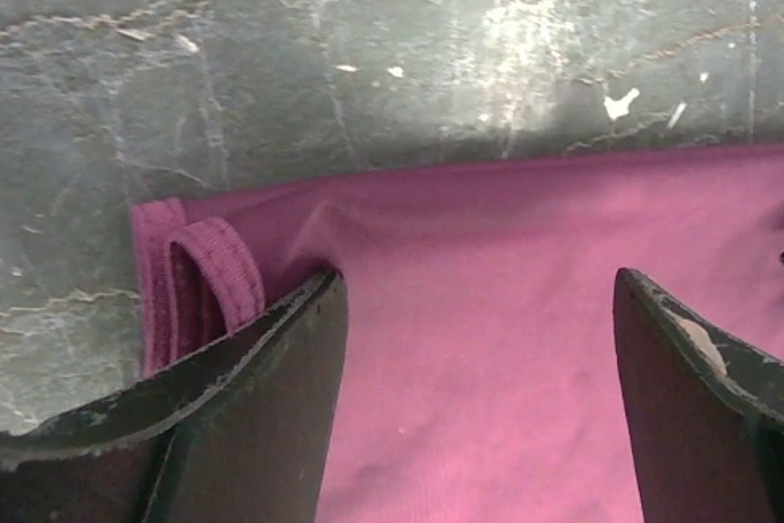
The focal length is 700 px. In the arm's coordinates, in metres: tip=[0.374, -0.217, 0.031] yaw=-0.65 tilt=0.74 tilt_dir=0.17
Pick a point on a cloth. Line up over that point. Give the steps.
Cloth: at (481, 494)
Spot straight below the gripper: (436, 257)
Error right in the picture ≈ 0.014 m
Error up in the picture ≈ -0.083 m
Picture right, in the arm's axes = (cos(yaw), sin(yaw)) = (cos(-0.65), sin(-0.65)) = (0.796, -0.605)
Picture up, in the arm's axes = (-sin(yaw), cos(yaw)) = (0.605, 0.796)
Move = error right × picture right + error up × picture up = 0.014 × (0.796, -0.605) + (-0.083) × (0.605, 0.796) = (-0.039, -0.075) m
Target = tip + move = (0.374, -0.217) + (-0.039, -0.075) = (0.335, -0.292) m
Distance to move = √((-0.039)² + (-0.075)²) = 0.085 m
Lined up before moving (within 0.02 m)? 0.085 ≥ 0.02, so no
